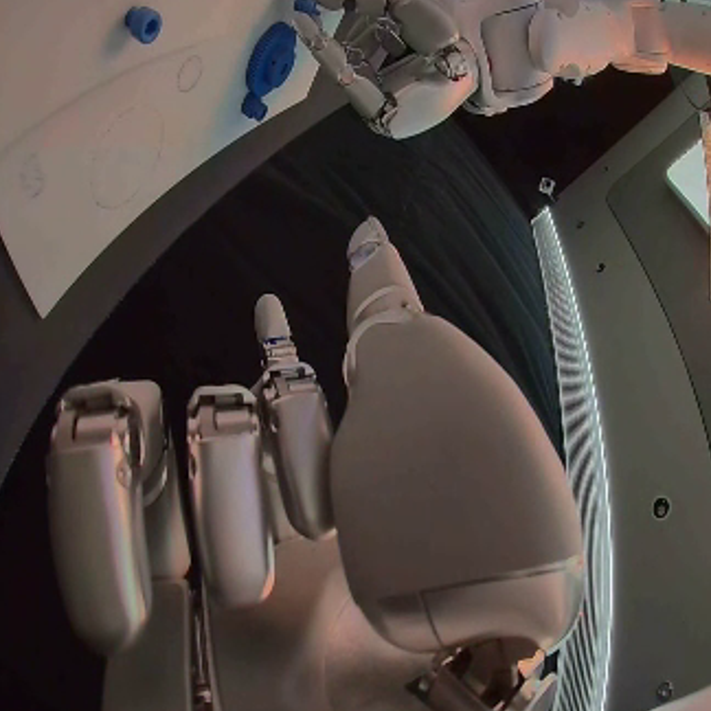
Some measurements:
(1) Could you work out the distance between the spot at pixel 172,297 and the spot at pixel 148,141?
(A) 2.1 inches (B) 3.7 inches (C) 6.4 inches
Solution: C
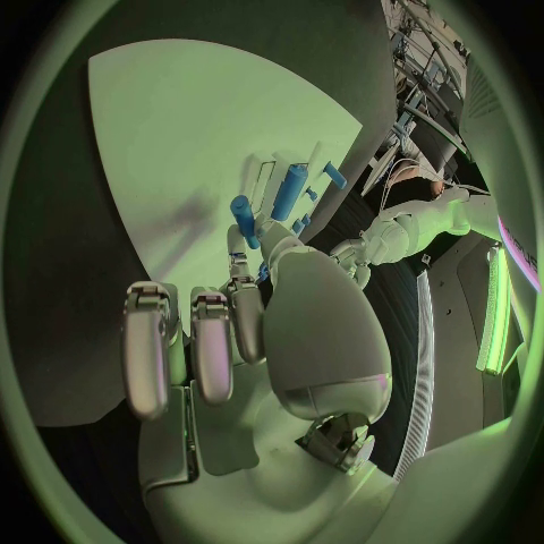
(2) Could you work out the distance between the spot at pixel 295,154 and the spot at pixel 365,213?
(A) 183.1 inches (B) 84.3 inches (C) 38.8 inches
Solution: B
